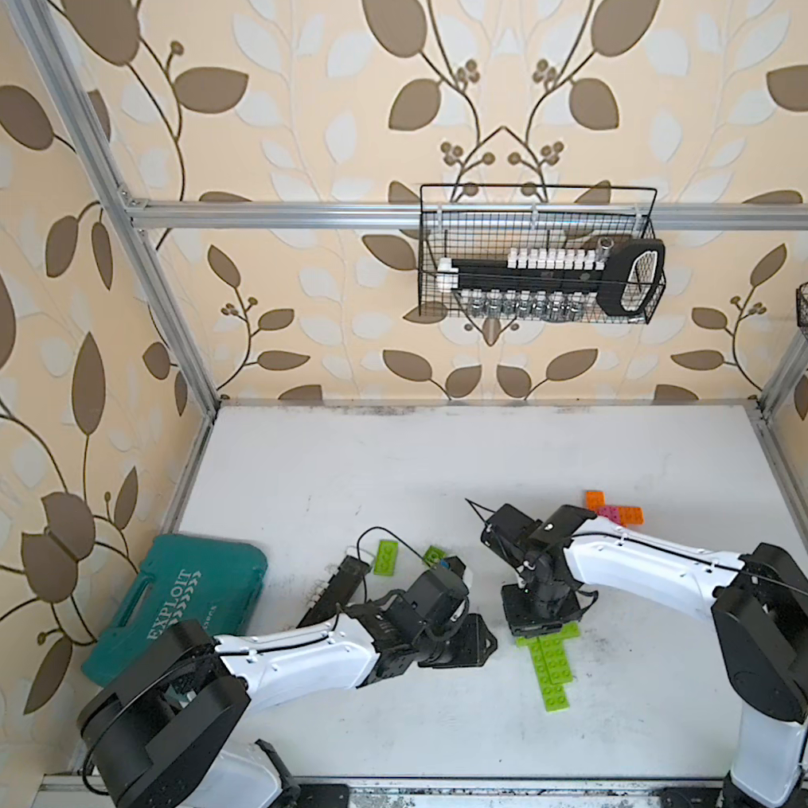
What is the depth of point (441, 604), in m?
0.687
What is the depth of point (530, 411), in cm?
122.3
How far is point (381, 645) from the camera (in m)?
0.618
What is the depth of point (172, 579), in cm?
92.1
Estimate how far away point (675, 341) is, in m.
1.138
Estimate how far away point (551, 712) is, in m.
0.843
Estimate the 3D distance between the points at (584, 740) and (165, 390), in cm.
97.7
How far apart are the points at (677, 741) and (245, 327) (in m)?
1.012
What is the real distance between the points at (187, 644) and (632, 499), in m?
0.827
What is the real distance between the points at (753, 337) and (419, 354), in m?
0.648
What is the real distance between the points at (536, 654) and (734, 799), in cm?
30.8
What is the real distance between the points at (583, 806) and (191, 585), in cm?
64.9
